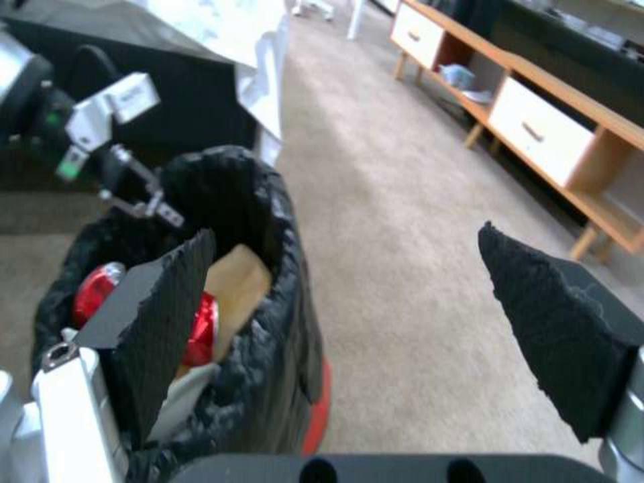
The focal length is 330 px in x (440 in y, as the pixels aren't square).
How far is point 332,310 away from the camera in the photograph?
79.2 cm

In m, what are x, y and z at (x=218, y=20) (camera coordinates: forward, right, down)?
(0.601, -0.191, -0.308)

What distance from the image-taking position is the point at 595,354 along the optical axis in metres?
0.075

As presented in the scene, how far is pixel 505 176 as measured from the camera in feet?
5.510

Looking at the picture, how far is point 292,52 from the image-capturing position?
1.971m

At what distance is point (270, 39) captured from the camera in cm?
65.3

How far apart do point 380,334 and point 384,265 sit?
8.17 inches

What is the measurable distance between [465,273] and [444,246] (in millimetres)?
102

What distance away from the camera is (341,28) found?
277.3 cm

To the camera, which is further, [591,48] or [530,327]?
[591,48]

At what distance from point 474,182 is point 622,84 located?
0.702 m

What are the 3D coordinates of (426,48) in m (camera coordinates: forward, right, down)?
(2.004, 0.650, -0.897)

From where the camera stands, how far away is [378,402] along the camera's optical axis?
2.204 ft

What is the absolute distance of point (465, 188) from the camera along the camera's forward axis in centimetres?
145.9

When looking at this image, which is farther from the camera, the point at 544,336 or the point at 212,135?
the point at 212,135

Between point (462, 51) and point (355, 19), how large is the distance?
95.5 cm

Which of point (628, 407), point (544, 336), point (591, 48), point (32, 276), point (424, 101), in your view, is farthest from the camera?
point (424, 101)

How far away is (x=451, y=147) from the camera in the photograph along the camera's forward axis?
1737 millimetres

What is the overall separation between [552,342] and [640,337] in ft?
0.061

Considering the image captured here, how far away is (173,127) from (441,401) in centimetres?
72.2

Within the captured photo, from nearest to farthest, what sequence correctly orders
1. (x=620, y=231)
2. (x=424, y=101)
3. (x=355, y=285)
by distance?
(x=355, y=285), (x=620, y=231), (x=424, y=101)

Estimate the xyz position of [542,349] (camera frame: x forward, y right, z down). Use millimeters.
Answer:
(91, 62, 23)

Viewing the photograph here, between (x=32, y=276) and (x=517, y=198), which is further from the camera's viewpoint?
(x=517, y=198)
